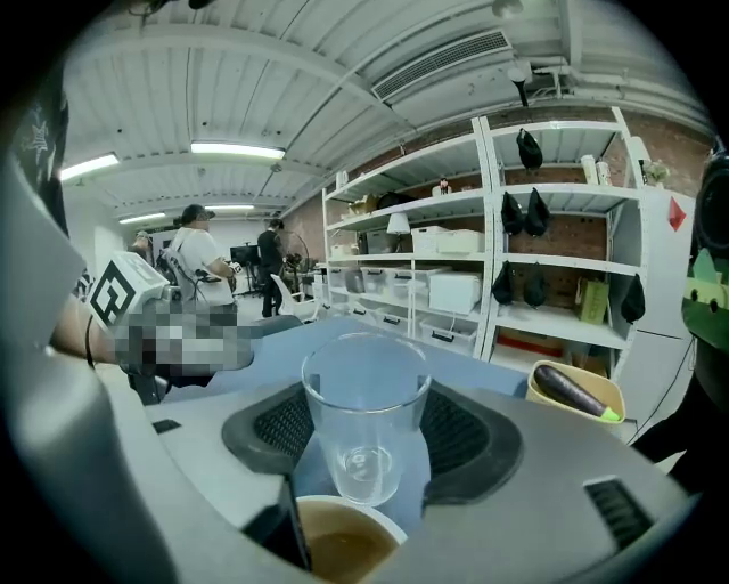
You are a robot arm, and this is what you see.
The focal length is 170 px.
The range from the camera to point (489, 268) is 96.0 cm.
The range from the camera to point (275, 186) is 352.5 cm.
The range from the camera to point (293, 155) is 240.2 cm.
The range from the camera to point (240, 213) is 453.2 cm.
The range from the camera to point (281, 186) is 360.1 cm.
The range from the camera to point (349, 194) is 196.9 cm.
